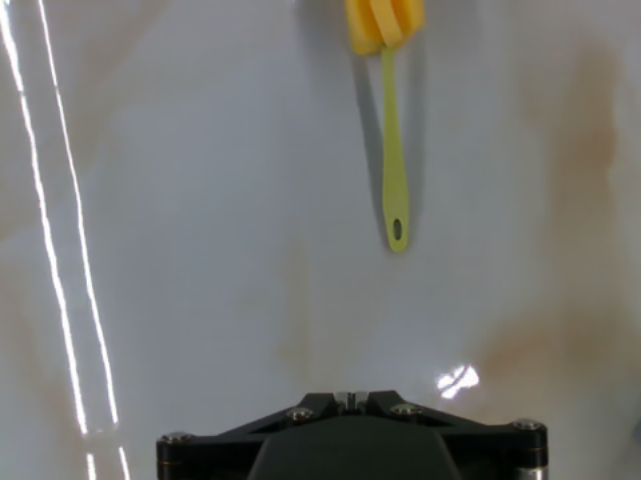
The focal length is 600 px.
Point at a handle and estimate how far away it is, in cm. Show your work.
Location: (397, 218)
Edges: (395, 82), (395, 251)
Size in the image = 251 - 82 = 169 px
Actual size ≈ 11.3 cm
Distance from the camera = focal length * actual size / size in the image = 600 * 11.3 / 169 = 40.1 cm
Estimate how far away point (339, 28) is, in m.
0.40
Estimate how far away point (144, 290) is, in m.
0.41
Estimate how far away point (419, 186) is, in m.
0.40
